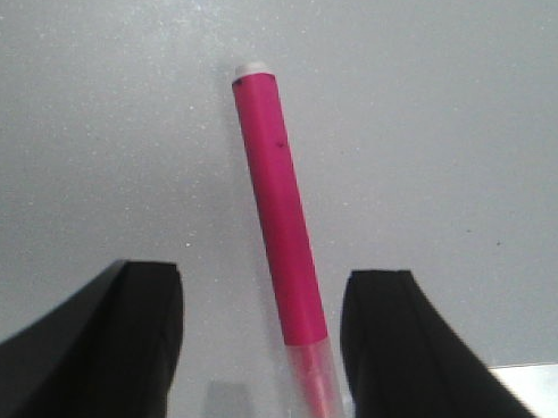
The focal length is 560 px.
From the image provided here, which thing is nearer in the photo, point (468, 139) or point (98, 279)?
point (98, 279)

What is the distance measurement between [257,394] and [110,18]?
0.475 feet

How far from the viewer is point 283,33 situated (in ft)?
0.668

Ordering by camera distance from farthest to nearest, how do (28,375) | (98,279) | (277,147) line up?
1. (277,147)
2. (98,279)
3. (28,375)

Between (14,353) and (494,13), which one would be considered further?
(494,13)

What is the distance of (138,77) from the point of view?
20.1cm

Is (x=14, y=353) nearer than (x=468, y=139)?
Yes

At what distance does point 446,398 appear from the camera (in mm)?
82

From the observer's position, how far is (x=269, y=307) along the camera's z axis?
19.9 centimetres

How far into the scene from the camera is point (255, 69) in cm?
19.7

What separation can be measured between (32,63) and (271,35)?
88mm

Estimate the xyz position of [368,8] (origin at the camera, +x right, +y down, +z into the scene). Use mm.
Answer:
(34, -75, 205)

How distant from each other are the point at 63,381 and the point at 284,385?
0.433ft

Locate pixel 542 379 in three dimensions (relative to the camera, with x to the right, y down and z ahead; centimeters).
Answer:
(9.2, 5.9, 20.1)

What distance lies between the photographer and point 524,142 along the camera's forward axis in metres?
0.205

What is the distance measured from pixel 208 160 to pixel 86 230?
4.9 cm

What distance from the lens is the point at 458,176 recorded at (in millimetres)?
204

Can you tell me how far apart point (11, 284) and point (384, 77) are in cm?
15.2

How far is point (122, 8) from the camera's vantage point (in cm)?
20.2

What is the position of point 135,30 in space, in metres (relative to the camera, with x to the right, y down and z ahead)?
(-0.053, -0.066, 0.202)

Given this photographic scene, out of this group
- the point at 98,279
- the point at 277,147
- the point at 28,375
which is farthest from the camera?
the point at 277,147

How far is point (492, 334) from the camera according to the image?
202 mm

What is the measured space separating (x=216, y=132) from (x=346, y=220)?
2.24 inches
